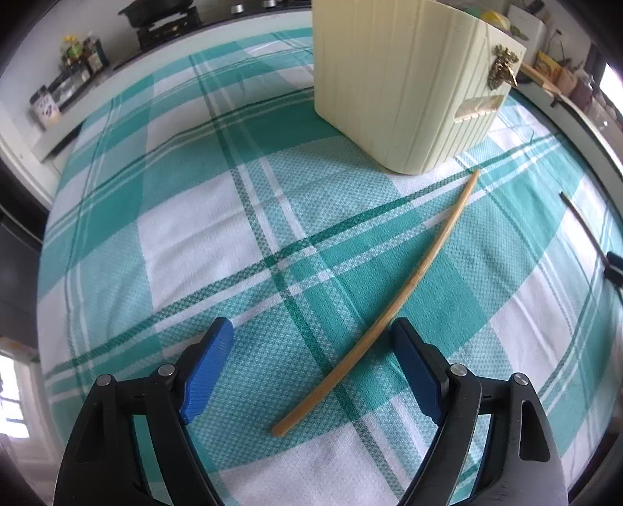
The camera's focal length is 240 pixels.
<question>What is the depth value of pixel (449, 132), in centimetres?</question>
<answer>About 12.8 cm</answer>
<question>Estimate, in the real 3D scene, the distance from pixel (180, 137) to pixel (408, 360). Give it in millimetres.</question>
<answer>About 255 mm</answer>
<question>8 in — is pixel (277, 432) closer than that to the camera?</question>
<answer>Yes</answer>
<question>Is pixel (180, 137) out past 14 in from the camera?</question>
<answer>No</answer>
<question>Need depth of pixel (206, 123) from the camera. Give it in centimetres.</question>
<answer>About 19.8 cm</answer>
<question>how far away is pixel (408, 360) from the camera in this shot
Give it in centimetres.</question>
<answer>About 8.6 cm</answer>
